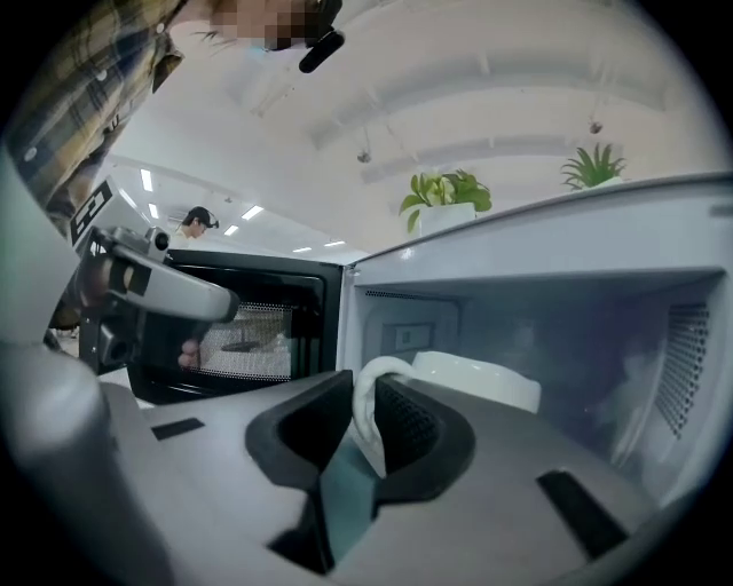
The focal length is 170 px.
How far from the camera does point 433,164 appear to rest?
281.7 centimetres

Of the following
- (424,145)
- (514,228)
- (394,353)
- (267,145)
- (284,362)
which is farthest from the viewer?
(424,145)

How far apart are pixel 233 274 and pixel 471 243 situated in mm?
246

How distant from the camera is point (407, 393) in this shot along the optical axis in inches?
3.08

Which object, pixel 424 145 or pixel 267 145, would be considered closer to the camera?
pixel 267 145

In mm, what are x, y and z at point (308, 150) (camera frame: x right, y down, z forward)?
(-1004, -2379, 2435)

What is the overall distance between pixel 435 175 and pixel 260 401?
270 millimetres

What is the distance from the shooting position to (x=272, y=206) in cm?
228.3

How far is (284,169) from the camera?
88.66 inches

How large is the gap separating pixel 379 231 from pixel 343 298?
4506mm

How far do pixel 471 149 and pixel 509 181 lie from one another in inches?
45.34

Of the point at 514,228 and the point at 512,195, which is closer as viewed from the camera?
the point at 514,228

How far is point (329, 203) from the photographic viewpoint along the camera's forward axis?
3072 mm

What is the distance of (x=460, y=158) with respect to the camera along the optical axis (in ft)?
8.250

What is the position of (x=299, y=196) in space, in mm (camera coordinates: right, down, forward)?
(-1121, -1528, 2575)

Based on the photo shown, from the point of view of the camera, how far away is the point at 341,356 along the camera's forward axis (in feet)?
0.734

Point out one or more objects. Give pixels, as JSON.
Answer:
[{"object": "cup", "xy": [477, 378]}]

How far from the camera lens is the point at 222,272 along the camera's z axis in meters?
0.178
